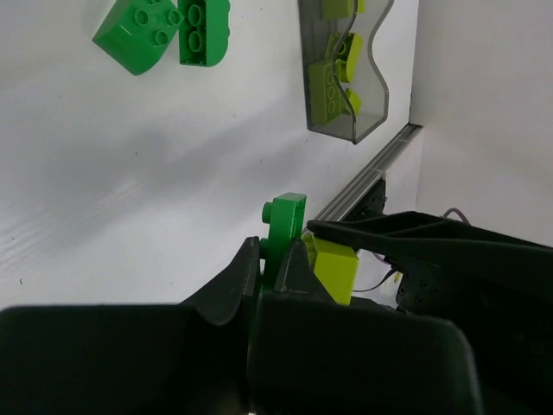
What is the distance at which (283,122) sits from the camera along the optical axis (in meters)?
0.362

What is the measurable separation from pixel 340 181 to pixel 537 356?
1.254 ft

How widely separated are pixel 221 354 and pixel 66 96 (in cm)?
20.0

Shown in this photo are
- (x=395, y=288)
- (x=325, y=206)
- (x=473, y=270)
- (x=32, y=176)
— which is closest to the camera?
(x=473, y=270)

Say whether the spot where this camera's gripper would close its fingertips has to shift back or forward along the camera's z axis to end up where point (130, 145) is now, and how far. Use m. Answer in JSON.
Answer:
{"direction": "forward", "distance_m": 0.088}

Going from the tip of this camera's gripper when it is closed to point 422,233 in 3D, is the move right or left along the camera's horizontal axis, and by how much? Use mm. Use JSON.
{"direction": "right", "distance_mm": 86}

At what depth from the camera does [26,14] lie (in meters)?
0.173

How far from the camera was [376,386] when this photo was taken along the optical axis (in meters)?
0.030

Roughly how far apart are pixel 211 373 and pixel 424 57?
0.717 meters

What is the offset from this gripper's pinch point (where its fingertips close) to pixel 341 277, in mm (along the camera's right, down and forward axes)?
(35, 14, 4)

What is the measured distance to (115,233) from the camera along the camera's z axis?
0.818 feet

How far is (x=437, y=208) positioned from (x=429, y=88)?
294 millimetres

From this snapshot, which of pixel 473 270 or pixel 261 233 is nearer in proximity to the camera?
pixel 473 270

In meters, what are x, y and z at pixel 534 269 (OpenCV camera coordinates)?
(0.104, 0.024, 0.136)

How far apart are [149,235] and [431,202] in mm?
718

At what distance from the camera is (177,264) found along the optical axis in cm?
30.7

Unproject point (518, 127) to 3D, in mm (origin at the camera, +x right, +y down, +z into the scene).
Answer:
(433, -149, 602)

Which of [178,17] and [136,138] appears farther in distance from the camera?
[136,138]

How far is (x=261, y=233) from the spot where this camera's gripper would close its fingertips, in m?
0.244

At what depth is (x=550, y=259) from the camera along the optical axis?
133 mm

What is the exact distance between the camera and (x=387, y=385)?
0.029 meters

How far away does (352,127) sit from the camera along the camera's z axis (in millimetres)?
363

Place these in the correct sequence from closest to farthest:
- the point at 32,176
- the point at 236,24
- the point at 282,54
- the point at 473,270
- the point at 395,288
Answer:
the point at 473,270 → the point at 32,176 → the point at 236,24 → the point at 282,54 → the point at 395,288

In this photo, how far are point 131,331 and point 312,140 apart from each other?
0.395 meters

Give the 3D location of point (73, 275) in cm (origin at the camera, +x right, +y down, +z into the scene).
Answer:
(-14.1, 4.5, 23.4)

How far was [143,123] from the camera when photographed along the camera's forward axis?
23.9 cm

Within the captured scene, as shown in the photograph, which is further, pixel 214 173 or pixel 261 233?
pixel 261 233
